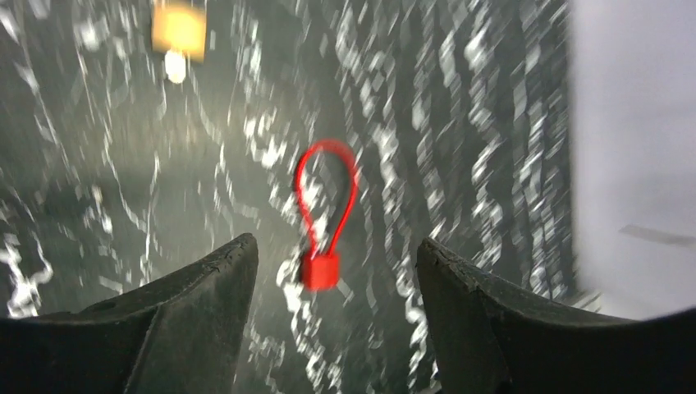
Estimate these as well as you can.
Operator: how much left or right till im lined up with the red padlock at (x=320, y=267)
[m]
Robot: left 0.017 m
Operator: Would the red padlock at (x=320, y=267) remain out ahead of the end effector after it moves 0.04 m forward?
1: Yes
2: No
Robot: 1
